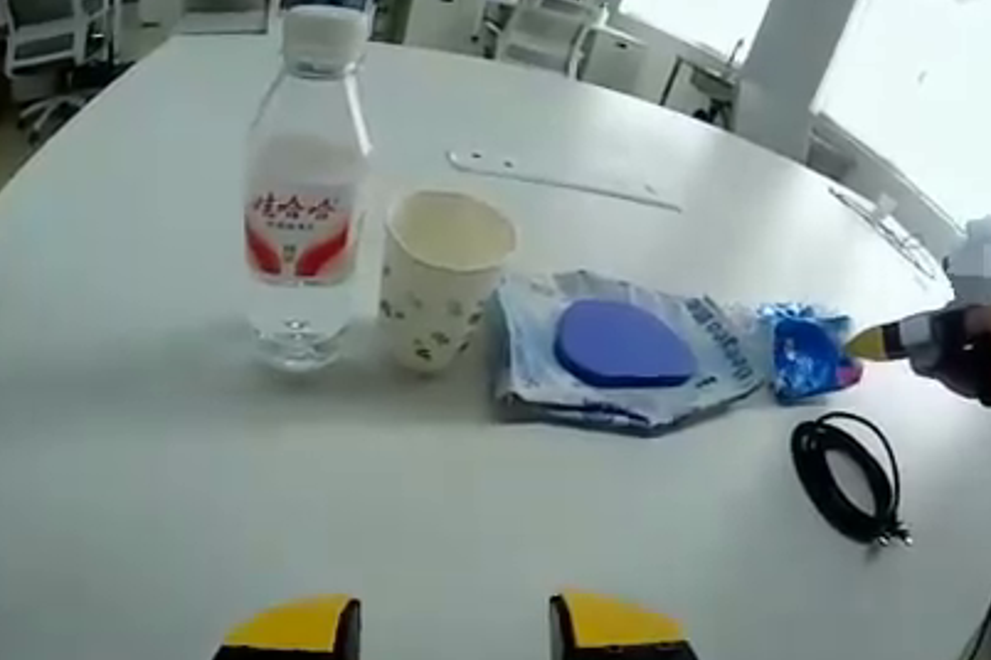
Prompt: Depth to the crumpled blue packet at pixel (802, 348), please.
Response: 34.4 centimeters

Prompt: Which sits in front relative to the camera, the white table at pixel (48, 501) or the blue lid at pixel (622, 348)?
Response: The white table

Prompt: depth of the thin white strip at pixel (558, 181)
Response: 52.0 centimeters

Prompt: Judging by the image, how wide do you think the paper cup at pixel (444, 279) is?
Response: 5.1 centimeters

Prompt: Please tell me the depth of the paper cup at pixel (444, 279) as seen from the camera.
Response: 22.6 centimeters

